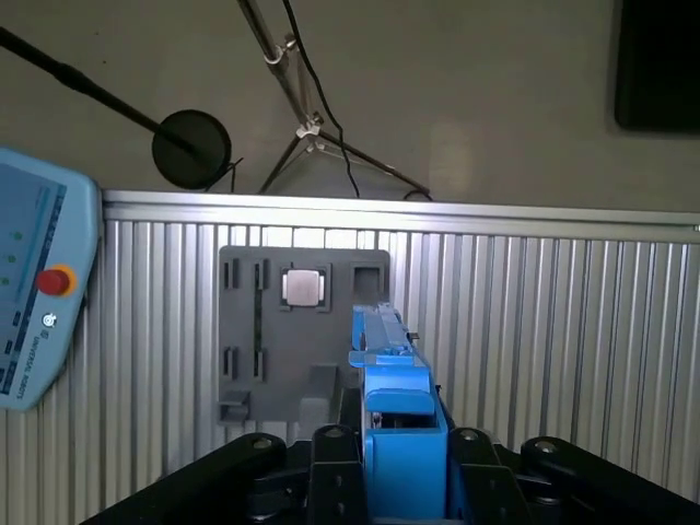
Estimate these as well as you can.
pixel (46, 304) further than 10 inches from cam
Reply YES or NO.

YES

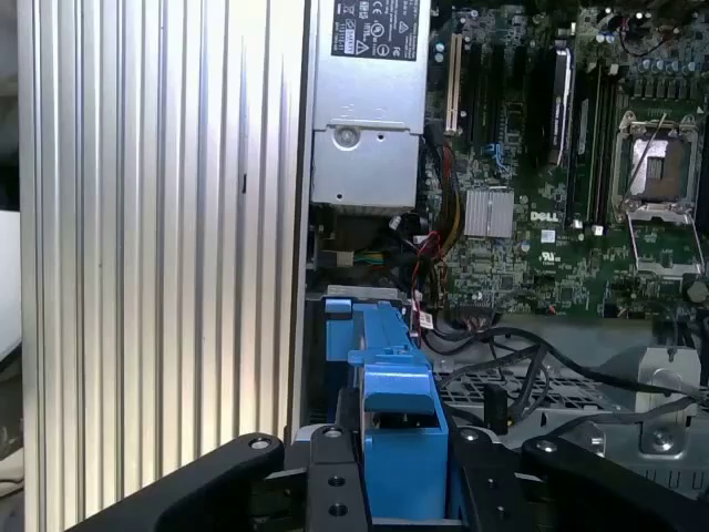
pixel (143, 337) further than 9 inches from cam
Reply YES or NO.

YES

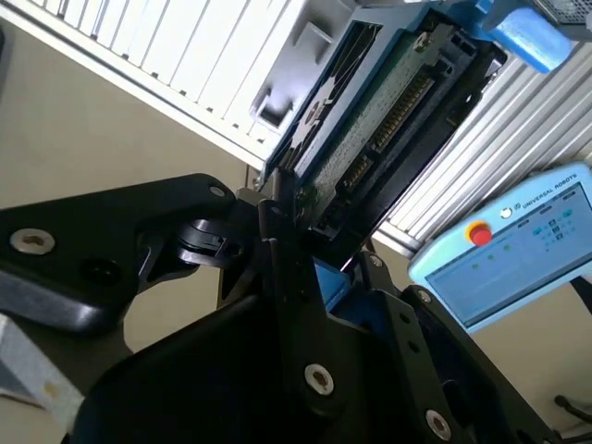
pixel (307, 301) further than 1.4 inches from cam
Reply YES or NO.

YES

